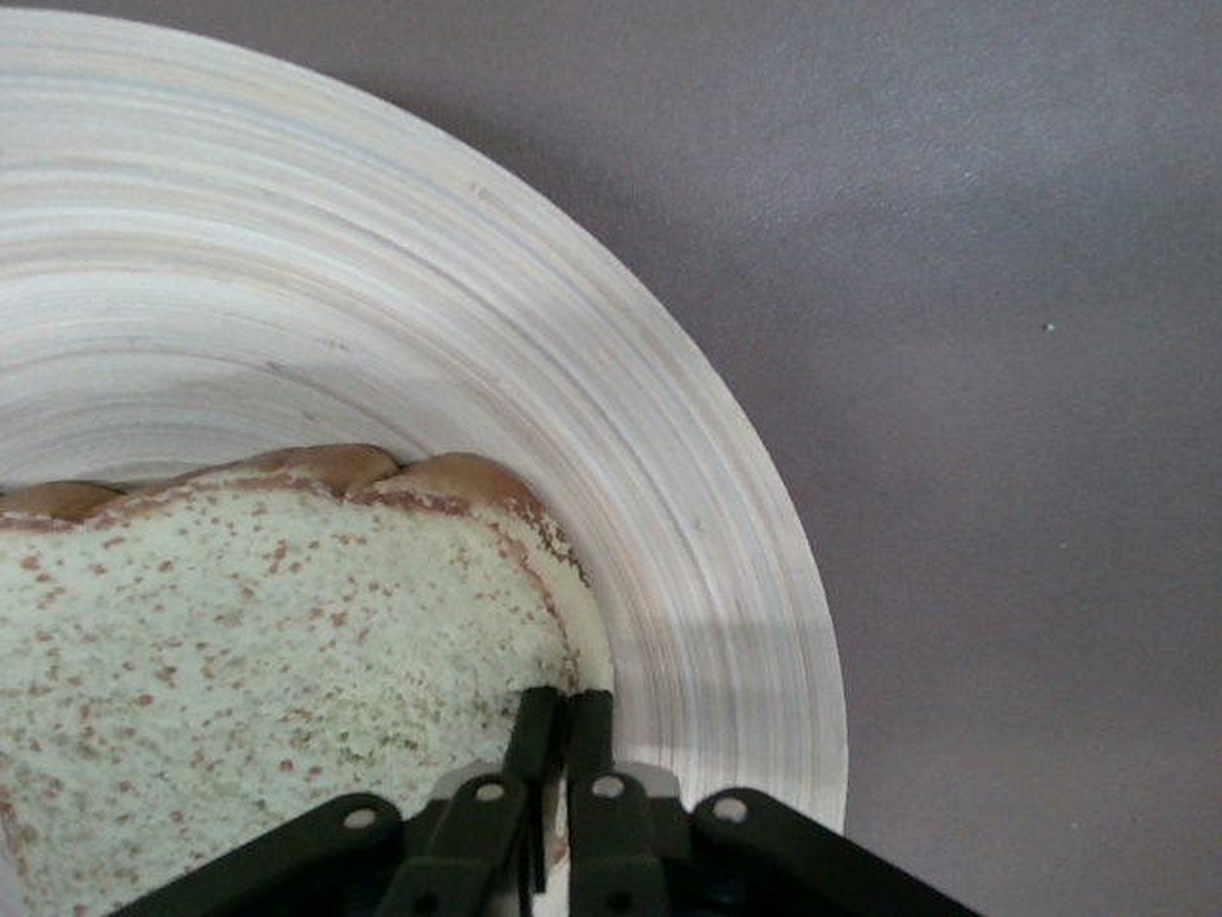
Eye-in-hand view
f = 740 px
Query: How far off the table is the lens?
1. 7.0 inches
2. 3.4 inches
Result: 1.
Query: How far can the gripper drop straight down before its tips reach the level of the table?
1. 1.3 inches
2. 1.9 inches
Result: 1.
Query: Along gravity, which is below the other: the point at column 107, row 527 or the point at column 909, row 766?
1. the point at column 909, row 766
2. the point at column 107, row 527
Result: 1.
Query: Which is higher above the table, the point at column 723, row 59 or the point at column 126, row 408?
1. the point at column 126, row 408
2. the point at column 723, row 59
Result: 1.
